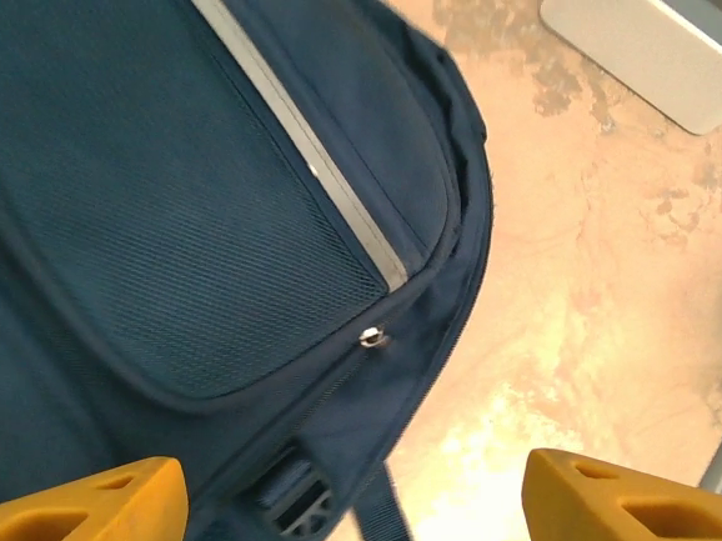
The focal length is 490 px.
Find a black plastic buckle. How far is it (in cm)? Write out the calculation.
Pixel: (294, 496)
Endpoints: (268, 470), (325, 527)
Apparent span = sqrt((325 - 268)**2 + (527 - 470)**2) = 81 px
Actual span ~ 3.4 cm
Distance = focal length * actual span / apparent span = 490 * 3.4 / 81 = 20.6 cm
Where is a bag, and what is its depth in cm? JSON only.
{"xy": [221, 205], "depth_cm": 17.3}
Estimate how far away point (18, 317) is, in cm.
15.4
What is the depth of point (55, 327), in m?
0.154
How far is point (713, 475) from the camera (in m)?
0.296
